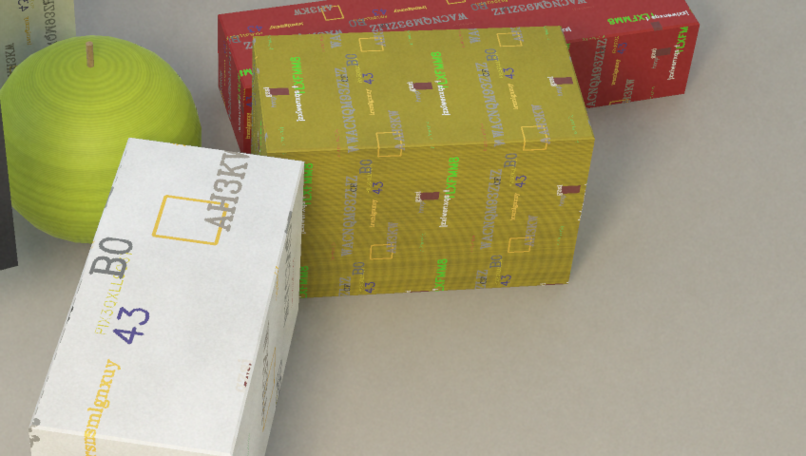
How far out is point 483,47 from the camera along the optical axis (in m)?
0.708

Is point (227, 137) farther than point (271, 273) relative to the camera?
Yes

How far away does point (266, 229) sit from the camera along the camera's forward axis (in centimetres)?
63.4

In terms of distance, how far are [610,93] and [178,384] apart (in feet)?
0.933

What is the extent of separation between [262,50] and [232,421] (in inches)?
6.80

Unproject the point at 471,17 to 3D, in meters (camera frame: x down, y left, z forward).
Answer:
(-0.085, -0.028, 0.779)

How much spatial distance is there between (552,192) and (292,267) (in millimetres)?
99

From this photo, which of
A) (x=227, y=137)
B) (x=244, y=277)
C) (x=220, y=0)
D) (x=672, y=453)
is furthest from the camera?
(x=220, y=0)

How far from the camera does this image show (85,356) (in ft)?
1.938

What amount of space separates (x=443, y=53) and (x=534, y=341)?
0.364 feet

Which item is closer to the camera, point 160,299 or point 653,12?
point 160,299

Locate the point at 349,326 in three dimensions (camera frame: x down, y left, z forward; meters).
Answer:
(0.036, 0.020, 0.709)

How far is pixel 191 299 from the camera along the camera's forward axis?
61.0 cm

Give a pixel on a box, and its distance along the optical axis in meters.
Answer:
(428, 156), 0.673 meters

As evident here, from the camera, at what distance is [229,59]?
2.497 ft

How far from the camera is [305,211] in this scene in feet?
2.245

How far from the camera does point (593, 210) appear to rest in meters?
0.761

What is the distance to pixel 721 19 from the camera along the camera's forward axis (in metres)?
0.852
